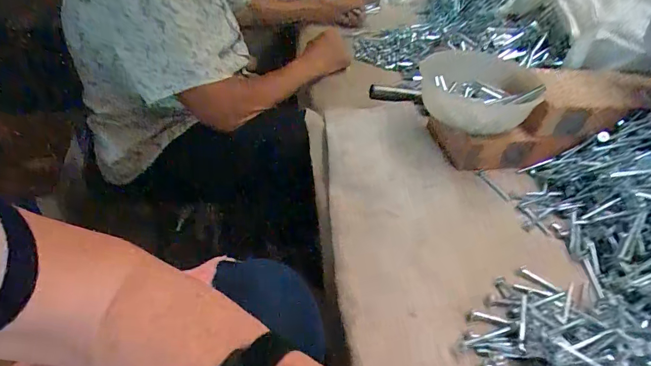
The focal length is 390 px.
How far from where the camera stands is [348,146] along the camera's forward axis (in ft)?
1.716

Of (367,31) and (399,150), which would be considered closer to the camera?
(399,150)

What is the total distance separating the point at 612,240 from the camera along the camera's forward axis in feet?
1.375

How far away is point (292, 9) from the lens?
92.4cm

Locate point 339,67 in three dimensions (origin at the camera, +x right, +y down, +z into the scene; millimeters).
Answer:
(28, -232, 785)

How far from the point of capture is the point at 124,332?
24.0 cm

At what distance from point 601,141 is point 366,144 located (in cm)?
30.2

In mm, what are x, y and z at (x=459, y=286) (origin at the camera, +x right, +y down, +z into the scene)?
(131, 101, 383)

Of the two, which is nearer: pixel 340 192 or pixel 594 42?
pixel 340 192

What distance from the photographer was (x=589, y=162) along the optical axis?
0.494m

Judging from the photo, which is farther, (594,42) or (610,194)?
(594,42)

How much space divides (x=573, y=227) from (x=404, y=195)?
196mm

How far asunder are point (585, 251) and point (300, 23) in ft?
2.689

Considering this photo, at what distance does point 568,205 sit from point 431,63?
254 millimetres

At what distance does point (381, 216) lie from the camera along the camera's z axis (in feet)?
1.493

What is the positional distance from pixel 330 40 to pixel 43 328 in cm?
66.7

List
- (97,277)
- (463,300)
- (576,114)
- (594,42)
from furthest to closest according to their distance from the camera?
(594,42) > (576,114) > (463,300) > (97,277)

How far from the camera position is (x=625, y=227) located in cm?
41.6

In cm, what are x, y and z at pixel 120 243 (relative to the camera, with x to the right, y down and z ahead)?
(-14.9, 4.4, 28.6)

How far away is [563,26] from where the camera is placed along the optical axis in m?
0.644

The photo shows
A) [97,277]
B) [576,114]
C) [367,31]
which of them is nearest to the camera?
[97,277]

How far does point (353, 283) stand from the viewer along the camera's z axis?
0.372 metres

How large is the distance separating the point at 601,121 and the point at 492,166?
14.3 centimetres
